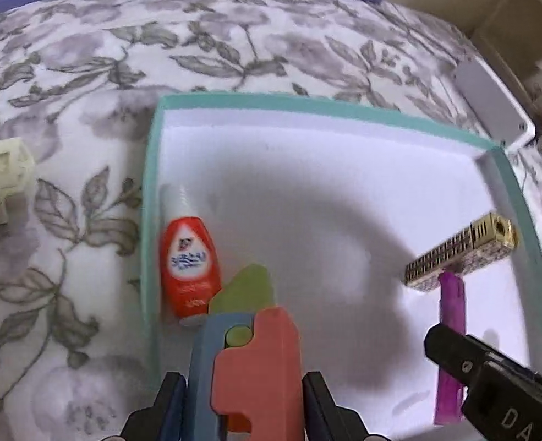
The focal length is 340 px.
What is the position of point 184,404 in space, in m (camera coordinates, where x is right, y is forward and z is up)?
(-0.029, 0.098, -0.061)

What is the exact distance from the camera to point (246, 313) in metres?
0.118

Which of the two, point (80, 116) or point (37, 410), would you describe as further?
point (80, 116)

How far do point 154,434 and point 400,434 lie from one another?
0.510ft

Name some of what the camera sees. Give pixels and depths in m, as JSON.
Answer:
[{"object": "purple lighter", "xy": [450, 400], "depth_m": 0.125}]

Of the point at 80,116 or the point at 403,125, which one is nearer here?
the point at 80,116

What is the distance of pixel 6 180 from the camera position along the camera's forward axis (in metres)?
0.156

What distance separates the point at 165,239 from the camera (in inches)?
6.45

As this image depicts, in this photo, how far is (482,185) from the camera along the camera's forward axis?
26.7 centimetres

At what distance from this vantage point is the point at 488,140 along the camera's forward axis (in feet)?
0.845

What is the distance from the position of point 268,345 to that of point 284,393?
18 mm

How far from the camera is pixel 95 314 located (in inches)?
6.13

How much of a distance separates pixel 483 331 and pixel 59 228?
291mm

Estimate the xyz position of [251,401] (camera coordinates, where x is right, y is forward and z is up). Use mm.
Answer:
(-5, 93, -55)

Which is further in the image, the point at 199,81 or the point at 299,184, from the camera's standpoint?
the point at 199,81

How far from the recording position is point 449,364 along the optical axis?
0.122 meters

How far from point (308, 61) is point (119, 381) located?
28.8 cm

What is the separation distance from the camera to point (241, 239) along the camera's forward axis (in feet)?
0.622
